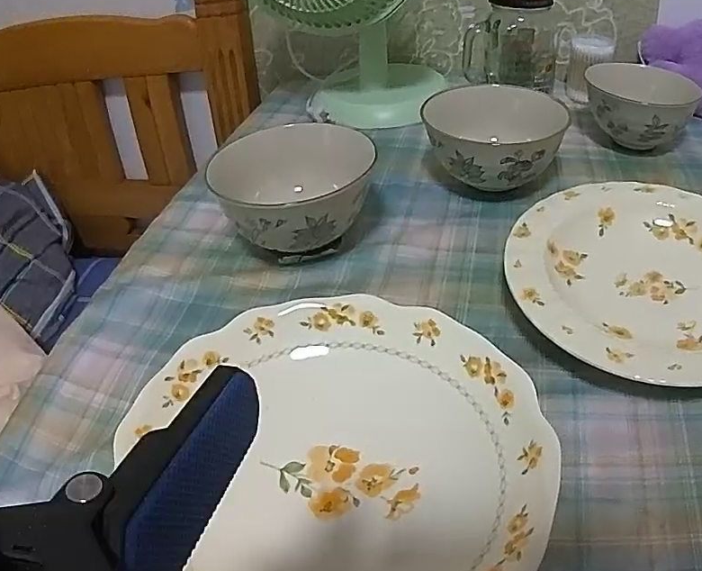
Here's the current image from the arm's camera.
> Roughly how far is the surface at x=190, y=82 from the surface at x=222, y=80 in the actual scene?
0.080 m
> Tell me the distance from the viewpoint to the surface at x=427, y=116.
0.443 m
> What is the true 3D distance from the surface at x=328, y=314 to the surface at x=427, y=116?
0.211 m
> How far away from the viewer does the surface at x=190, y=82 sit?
0.791 m
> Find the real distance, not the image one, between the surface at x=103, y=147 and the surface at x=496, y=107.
0.725 m
